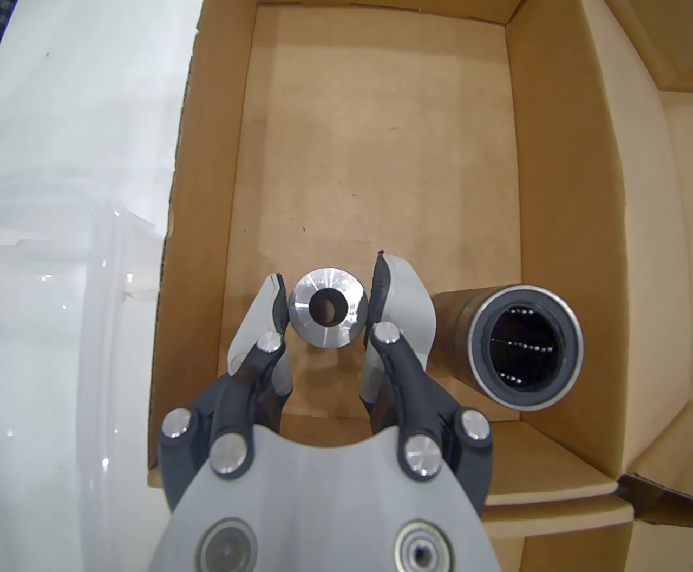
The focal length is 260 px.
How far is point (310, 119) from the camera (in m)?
0.184
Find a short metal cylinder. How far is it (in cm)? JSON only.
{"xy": [513, 328], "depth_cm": 12.2}
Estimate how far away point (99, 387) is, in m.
0.165
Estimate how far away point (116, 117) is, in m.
0.184
